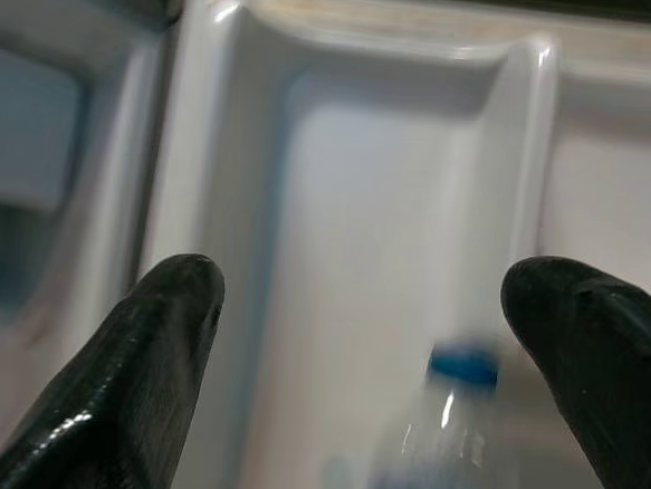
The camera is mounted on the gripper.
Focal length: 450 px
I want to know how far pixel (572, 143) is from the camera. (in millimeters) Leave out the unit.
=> 216
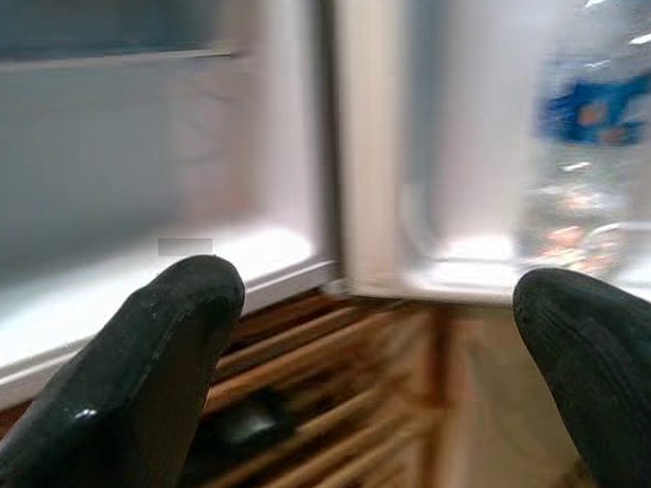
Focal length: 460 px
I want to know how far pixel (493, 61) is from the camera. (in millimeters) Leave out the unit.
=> 331
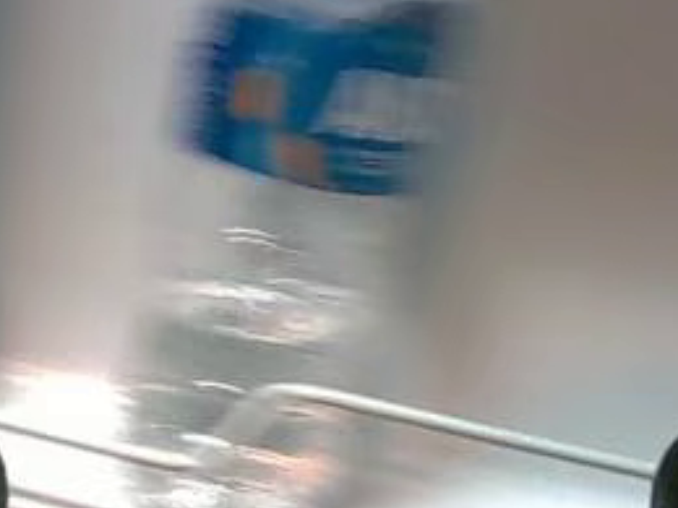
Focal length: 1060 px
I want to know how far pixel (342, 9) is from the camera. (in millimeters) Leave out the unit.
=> 234
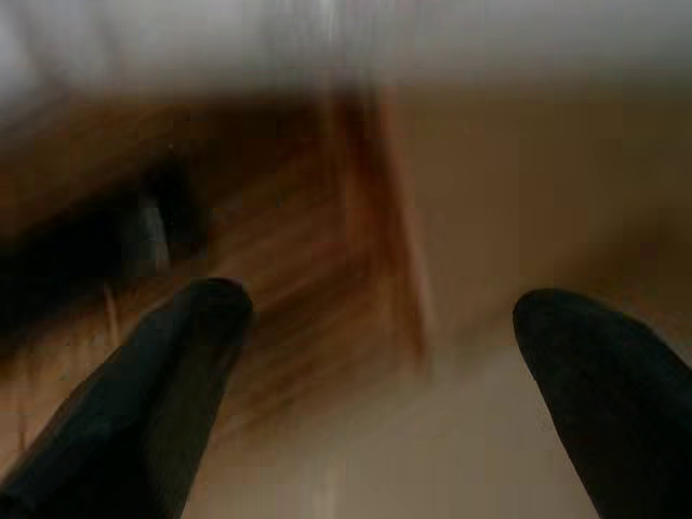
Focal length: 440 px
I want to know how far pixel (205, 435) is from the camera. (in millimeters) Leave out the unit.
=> 82
